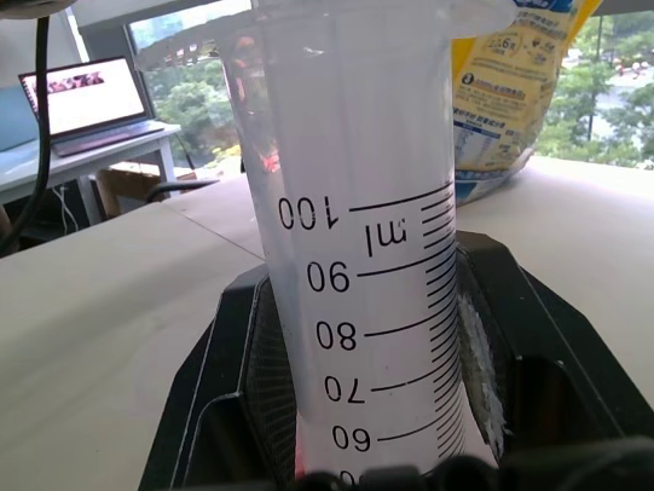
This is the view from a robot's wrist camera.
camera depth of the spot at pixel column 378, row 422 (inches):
3.2
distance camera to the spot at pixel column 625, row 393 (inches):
2.4
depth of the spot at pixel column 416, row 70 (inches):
2.8
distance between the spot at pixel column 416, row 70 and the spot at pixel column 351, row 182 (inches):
0.7
